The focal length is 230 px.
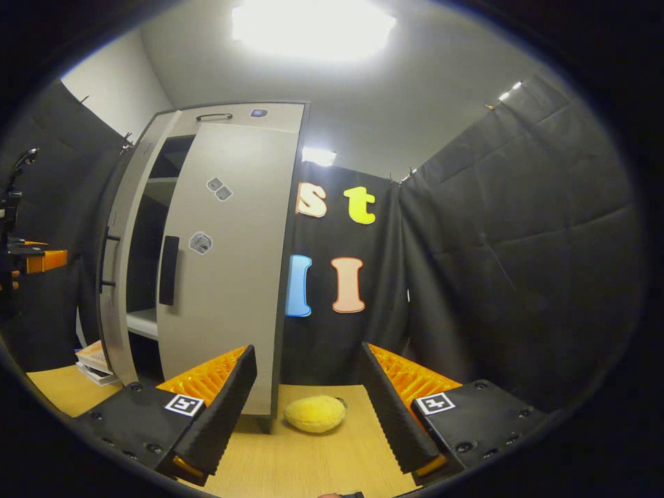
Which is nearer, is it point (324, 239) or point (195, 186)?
point (195, 186)

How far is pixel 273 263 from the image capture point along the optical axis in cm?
42.3

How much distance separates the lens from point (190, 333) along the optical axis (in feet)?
1.138

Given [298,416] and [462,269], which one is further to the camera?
[462,269]

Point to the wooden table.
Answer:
(306, 463)

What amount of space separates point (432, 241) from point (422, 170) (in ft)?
1.492

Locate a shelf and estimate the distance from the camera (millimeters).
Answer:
(142, 321), 447 millimeters

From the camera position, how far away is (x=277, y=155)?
0.442m

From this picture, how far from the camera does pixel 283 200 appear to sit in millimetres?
441

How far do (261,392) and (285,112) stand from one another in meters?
0.814

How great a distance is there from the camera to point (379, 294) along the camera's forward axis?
1.068 m

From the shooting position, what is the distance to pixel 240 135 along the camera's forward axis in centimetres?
40.7

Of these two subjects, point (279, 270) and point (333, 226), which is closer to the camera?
point (279, 270)

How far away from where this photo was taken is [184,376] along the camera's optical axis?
79 mm

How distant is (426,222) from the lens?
40.28 inches

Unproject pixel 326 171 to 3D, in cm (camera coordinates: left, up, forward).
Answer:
(2.5, 49.0, 116.9)

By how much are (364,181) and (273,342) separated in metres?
1.129

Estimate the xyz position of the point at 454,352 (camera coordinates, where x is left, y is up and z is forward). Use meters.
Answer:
(-0.517, -0.467, 0.710)

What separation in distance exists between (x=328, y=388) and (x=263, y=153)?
105.2cm
